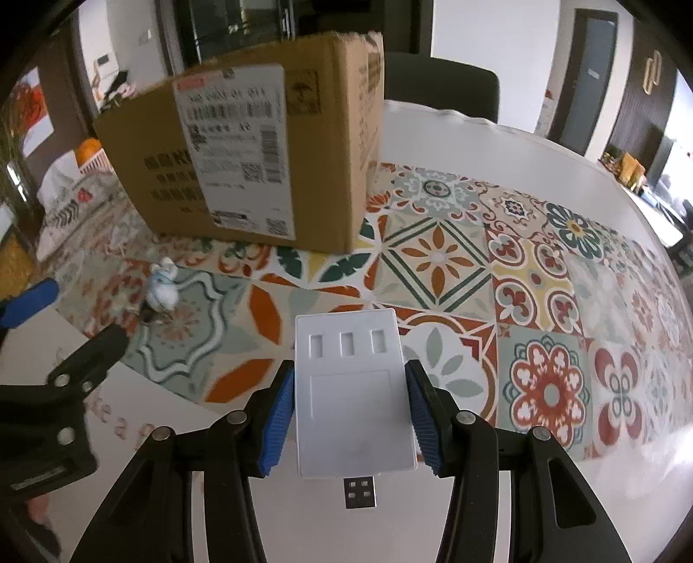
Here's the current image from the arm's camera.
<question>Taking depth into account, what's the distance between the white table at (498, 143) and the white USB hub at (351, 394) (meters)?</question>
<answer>Approx. 0.466 meters</answer>
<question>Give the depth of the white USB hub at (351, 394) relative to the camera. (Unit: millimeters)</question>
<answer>Approx. 106 millimeters</answer>
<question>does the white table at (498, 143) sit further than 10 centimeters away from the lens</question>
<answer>Yes</answer>
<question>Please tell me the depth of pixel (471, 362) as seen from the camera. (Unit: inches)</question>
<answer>Approx. 6.1 inches</answer>
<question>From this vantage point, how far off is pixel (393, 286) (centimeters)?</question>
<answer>Approx. 18.9 centimeters</answer>
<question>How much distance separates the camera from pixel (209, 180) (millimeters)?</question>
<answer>Approx. 160 millimeters</answer>
